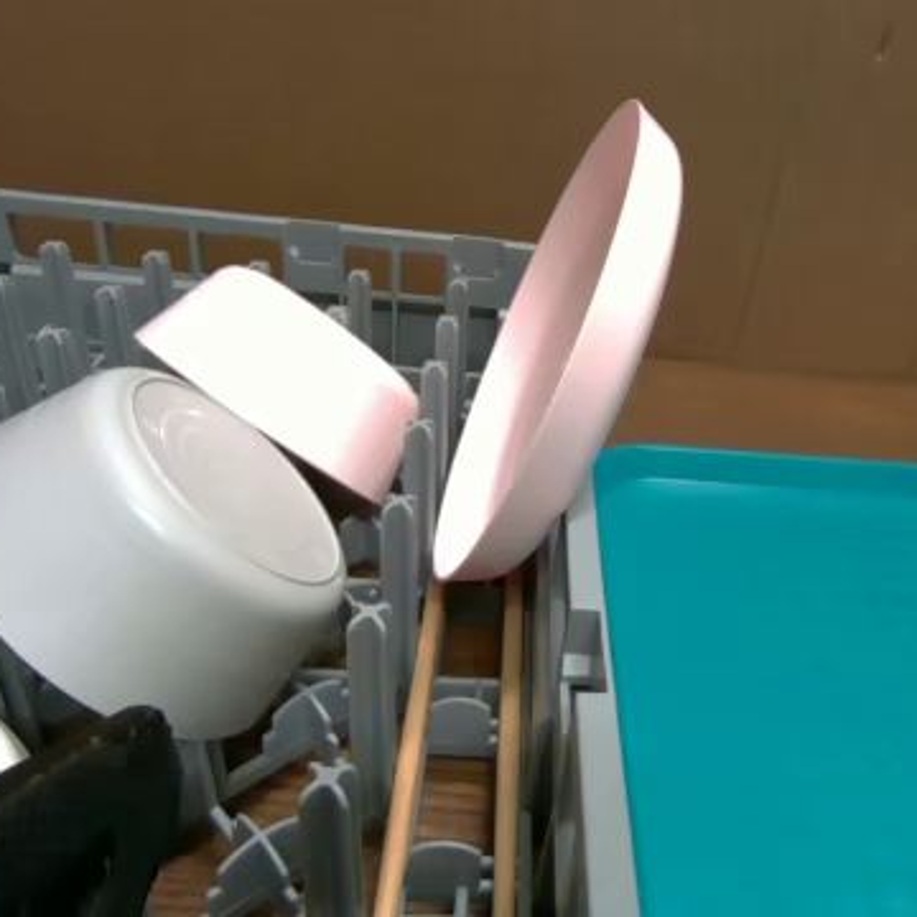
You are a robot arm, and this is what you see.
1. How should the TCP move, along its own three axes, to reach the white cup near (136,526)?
left: 10.7cm, then down: 3.0cm, then forward: 10.2cm
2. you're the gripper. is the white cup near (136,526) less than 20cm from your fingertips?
yep
